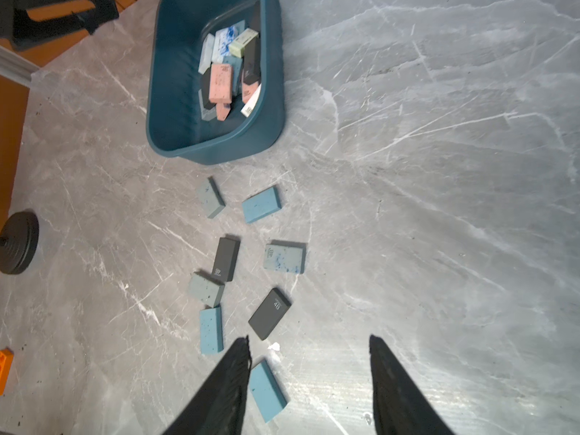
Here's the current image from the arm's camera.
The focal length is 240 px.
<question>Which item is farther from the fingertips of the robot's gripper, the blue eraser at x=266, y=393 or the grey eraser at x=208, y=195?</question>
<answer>The grey eraser</answer>
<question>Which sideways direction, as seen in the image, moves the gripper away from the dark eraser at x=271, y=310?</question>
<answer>Right</answer>
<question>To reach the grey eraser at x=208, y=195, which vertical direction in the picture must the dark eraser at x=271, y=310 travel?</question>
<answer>Up</answer>
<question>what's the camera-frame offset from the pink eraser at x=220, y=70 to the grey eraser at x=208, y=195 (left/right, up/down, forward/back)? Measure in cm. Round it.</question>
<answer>2 centimetres to the left; 14 centimetres down; 2 centimetres forward</answer>
